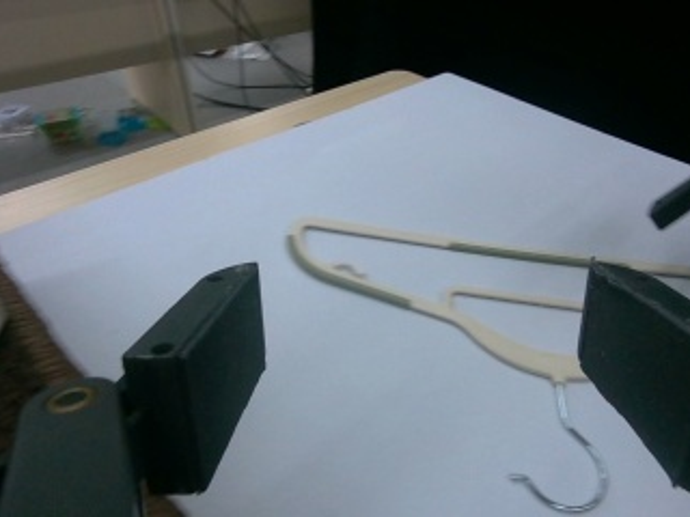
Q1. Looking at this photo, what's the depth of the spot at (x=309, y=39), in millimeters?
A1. 2031

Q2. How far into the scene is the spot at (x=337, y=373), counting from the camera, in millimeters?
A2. 300

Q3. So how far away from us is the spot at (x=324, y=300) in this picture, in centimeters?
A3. 34.8

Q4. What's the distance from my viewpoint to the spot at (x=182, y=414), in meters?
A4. 0.070

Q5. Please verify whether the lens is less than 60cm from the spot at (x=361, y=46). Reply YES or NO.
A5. NO.

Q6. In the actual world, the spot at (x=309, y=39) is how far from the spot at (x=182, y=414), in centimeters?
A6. 219.0

